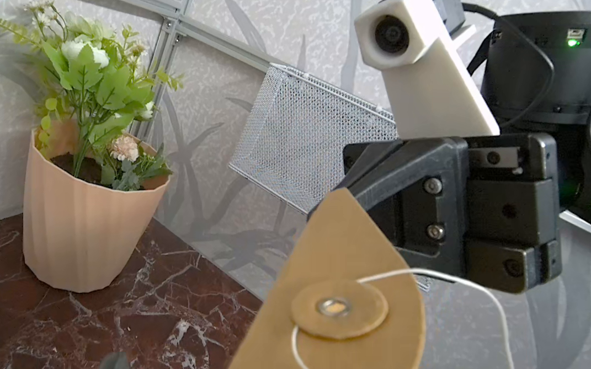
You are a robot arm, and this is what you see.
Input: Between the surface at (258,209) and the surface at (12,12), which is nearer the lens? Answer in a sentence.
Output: That would be the surface at (12,12).
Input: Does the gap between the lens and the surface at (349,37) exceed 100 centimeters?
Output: No
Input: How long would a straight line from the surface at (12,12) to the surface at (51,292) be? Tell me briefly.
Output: 37.1 centimeters
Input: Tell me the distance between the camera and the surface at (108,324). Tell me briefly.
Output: Estimated at 47.8 centimeters.
